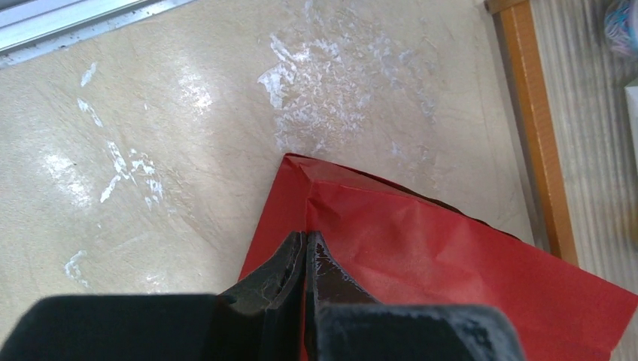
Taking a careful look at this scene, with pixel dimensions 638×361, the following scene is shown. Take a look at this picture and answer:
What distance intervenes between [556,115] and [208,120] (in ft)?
0.873

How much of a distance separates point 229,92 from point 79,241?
0.407ft

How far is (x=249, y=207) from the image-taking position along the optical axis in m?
0.210

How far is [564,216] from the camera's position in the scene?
25.9 cm

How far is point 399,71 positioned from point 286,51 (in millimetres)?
78

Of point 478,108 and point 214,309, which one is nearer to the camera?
point 214,309

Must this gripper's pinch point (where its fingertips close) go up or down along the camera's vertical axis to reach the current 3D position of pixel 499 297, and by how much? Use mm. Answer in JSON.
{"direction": "down", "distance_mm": 42}

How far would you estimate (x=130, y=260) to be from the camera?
0.645ft

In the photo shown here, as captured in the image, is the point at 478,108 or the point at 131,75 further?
the point at 478,108

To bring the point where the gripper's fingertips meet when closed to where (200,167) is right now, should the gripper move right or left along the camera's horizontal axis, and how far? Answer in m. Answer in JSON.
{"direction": "left", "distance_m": 0.068}

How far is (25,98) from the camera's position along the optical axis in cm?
16.9

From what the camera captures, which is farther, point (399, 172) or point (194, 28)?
point (399, 172)

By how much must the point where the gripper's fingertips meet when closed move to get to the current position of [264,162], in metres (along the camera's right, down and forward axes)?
(-0.031, -0.038, 0.059)

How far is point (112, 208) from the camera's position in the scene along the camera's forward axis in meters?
0.189

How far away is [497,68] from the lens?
0.241m

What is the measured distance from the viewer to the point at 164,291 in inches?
8.07

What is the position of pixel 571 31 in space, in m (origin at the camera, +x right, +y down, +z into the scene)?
(0.191, -0.118, 0.247)

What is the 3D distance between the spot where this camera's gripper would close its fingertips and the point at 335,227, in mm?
26

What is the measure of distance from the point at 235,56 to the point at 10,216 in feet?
0.502

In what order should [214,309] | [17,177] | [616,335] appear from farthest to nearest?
1. [616,335]
2. [17,177]
3. [214,309]

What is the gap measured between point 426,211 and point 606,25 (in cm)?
20.9

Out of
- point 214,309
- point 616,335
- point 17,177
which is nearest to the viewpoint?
point 214,309

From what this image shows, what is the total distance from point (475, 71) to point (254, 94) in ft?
0.528

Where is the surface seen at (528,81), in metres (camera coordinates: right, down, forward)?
(0.142, -0.071, 0.222)

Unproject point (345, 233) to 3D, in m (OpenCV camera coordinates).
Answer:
(0.012, 0.026, 0.172)

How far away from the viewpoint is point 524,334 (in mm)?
187

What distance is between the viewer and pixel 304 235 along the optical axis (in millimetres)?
136
